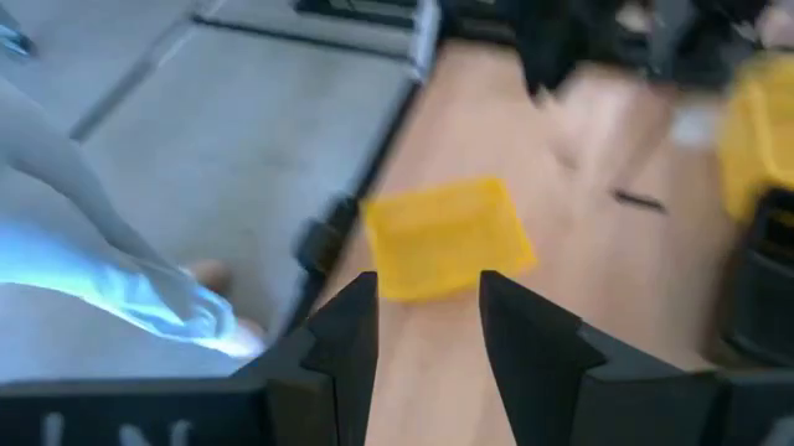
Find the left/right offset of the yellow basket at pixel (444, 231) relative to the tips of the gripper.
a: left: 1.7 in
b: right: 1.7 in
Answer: b
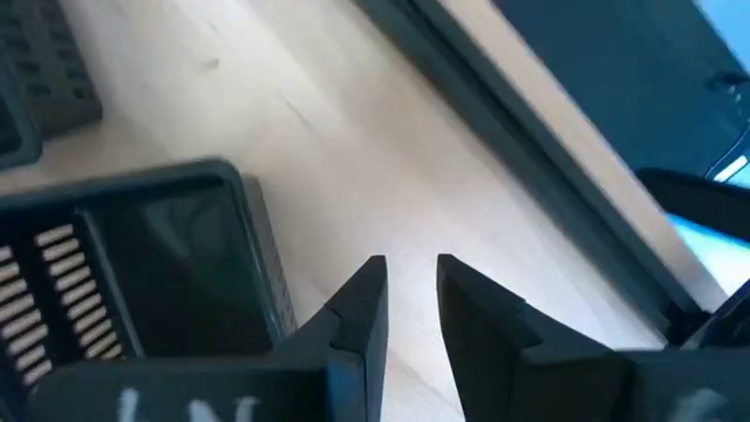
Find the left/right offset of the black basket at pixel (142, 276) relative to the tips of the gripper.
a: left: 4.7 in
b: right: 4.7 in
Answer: a
